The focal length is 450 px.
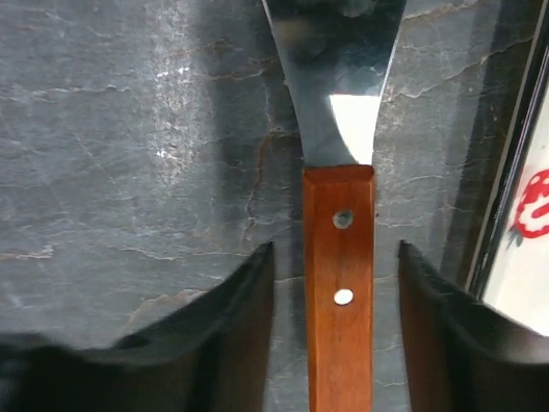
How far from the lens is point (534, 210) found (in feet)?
0.525

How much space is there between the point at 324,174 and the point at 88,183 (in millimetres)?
77

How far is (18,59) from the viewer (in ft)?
0.443

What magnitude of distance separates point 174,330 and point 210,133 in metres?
0.077

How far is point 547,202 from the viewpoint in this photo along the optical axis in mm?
158

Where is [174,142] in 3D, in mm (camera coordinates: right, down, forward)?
(-31, -20, 148)

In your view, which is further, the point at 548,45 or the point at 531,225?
the point at 531,225

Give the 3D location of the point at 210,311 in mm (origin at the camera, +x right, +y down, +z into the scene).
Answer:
(-12, 21, 94)

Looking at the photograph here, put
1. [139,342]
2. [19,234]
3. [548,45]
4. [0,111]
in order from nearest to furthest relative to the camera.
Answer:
[139,342], [548,45], [0,111], [19,234]

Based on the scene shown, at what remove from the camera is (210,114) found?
0.471 feet

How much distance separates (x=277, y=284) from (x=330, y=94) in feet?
0.267

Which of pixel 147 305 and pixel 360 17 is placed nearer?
pixel 360 17

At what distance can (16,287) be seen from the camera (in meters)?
0.174

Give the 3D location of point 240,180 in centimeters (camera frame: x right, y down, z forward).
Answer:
(-1.1, -0.9, 15.5)

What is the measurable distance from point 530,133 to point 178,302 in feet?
0.459

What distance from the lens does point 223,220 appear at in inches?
6.40

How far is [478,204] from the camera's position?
0.162 metres

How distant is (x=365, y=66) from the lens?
0.126 m

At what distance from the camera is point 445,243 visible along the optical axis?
0.171 m

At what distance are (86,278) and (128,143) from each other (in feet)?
0.185

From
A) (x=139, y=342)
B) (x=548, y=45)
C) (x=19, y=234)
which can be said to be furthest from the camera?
(x=19, y=234)

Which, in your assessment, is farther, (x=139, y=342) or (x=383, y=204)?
(x=383, y=204)

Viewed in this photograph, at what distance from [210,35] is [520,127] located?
9.8 centimetres
